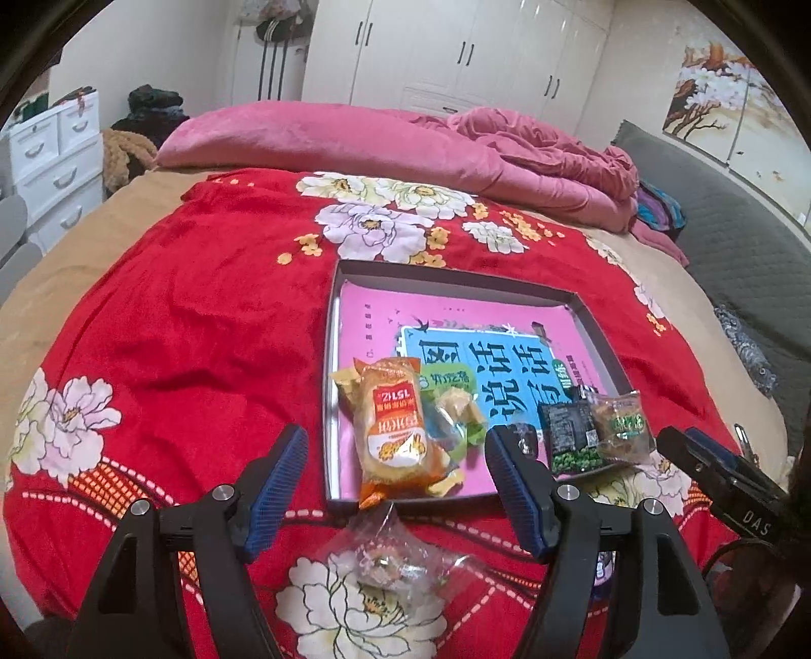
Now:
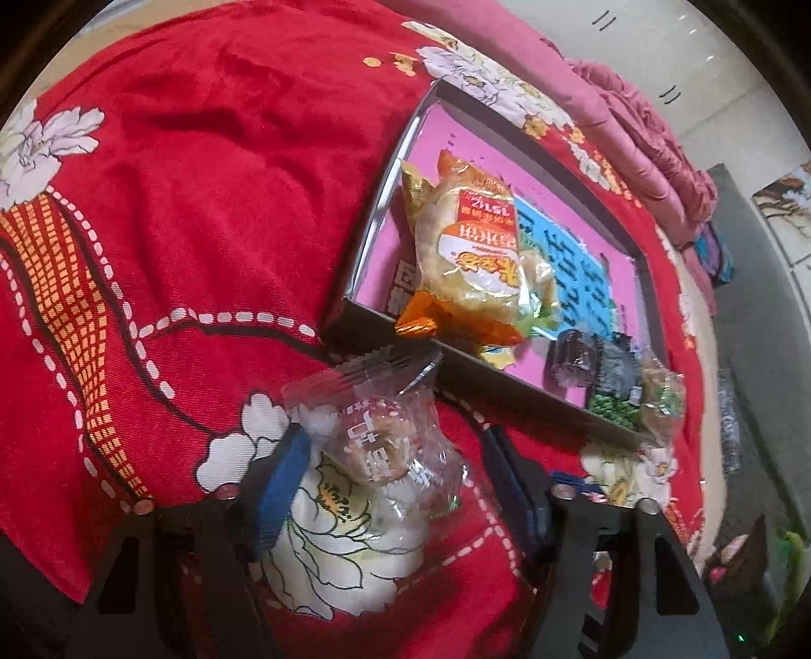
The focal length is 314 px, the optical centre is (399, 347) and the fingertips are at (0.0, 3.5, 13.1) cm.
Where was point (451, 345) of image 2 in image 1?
[400, 498]
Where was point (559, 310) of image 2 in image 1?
[494, 415]
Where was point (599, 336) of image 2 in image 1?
[548, 404]
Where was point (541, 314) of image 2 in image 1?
[471, 434]
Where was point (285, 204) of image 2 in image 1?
[272, 437]
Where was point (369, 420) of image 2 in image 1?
[367, 555]
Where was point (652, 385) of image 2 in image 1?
[604, 421]
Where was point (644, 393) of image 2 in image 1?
[599, 432]
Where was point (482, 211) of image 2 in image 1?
[390, 402]
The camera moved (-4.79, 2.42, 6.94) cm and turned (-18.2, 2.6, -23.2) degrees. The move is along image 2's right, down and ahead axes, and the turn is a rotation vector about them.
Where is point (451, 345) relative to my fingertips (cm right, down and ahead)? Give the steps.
Match in image 1: (400, 498)
Lens distortion: small
Corrected for the turn = (400, 498) rotated by (18.2, -2.6, 23.2) degrees = (351, 378)
Disparity in x = 351 - 451 = -100 px
Pixels from centre = 351 - 399 = -48 px
Depth = (focal length * move right - pixels from centre * move ahead) / disparity = (314 * (-4.79) - (-48) * 6.94) / (-100) = (-1504.06 - (-333.12)) / (-100) = -1170.94 / (-100) = 11.7 cm
Right of the camera = (x - centre x) * depth / focal length = (451 - 399) * 11.7 / 314 = 1.9 cm
Down from the camera = (y - centre y) * depth / focal length = (345 - 347) * 11.7 / 314 = -0.1 cm
From the fingertips = (right, down, depth) - fingertips = (1.9, -0.1, 11.7) - (0.0, 3.5, 13.1) = (1.9, -3.6, -1.4) cm
If I closed now, would that point be between the fingertips? no
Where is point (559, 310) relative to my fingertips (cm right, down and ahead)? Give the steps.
Match in image 1: (494, 415)
Lens distortion: too large to triangulate
Depth: about 15.7 cm
Right of the camera: about 8.9 cm
Down from the camera: about -2.1 cm
From the fingertips = (right, down, depth) - fingertips = (8.9, -2.1, 15.7) - (0.0, 3.5, 13.1) = (8.9, -5.6, 2.6) cm
If I closed now, would that point be between the fingertips? no
